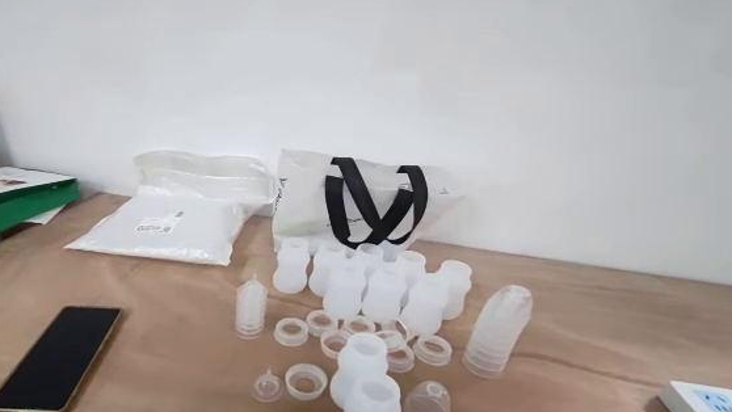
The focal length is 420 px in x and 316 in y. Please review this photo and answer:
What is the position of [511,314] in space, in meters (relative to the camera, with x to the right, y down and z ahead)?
(0.151, 0.154, 0.523)

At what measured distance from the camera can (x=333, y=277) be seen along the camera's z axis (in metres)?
0.592

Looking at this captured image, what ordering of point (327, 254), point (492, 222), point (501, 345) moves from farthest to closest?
point (492, 222) → point (327, 254) → point (501, 345)

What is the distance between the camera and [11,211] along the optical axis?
2.205ft

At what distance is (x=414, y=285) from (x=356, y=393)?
21.5 centimetres

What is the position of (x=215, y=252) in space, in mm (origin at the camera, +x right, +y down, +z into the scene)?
(-240, 99, 640)

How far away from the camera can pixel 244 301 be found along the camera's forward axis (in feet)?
1.703

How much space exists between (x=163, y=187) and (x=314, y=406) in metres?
0.604

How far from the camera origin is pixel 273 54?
67.8 cm

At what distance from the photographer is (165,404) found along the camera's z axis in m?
0.425

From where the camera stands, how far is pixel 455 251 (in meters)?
0.863

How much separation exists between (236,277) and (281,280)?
81mm

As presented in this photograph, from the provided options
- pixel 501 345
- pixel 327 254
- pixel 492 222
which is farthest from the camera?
pixel 492 222

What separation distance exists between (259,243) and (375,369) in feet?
1.324

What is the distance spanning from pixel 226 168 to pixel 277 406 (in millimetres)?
529

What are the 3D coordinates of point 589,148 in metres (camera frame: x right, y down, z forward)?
(0.346, -0.127, 0.749)

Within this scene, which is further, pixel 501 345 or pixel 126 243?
pixel 126 243

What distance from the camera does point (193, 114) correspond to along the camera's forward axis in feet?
2.457

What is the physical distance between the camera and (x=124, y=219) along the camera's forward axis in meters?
0.697

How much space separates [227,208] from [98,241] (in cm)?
22.7

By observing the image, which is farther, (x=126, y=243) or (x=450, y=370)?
(x=126, y=243)

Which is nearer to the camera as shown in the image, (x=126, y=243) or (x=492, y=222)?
(x=126, y=243)

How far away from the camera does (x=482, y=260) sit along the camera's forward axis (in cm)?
85.0
